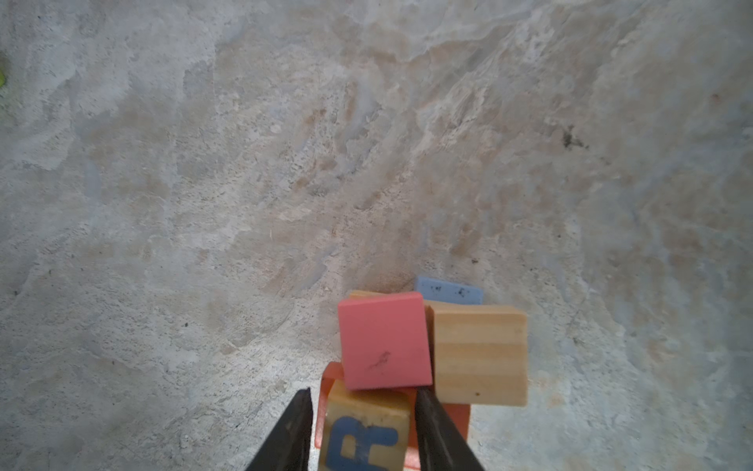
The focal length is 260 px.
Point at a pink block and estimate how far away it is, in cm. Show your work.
Location: (382, 322)
Edges: (341, 346), (427, 337)
Span in the image = sqrt((427 - 341)**2 + (346 - 337)**2) = 86 px
Physical span ~ 3.0 cm
Distance from the camera = focal length * physical span / span in the image = 260 * 3.0 / 86 = 9.1 cm
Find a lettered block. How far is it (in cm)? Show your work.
Location: (367, 420)
Edges: (324, 424), (408, 435)
Span in the image = sqrt((408 - 324)**2 + (435 - 424)**2) = 85 px
Physical span ~ 2.8 cm
Distance from the camera = focal length * physical span / span in the image = 260 * 2.8 / 85 = 8.6 cm
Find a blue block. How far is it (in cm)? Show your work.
Location: (437, 290)
Edges: (415, 286), (482, 299)
Span in the image = sqrt((482 - 415)**2 + (299 - 286)**2) = 68 px
Physical span ~ 3.0 cm
Distance from the camera = focal length * physical span / span in the image = 260 * 3.0 / 68 = 11.5 cm
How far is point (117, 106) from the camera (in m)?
0.15
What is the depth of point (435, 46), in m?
0.14
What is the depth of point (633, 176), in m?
0.12
